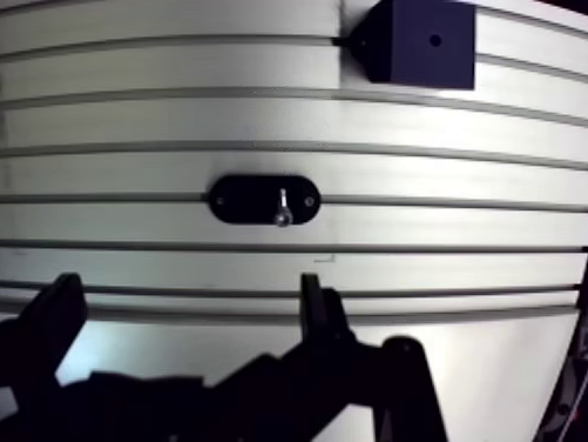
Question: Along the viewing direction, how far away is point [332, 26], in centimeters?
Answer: 38.6 centimeters

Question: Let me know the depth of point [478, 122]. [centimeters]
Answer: 42.0 centimeters

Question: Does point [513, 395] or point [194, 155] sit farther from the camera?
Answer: point [513, 395]

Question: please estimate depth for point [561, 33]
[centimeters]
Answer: 39.6 centimeters

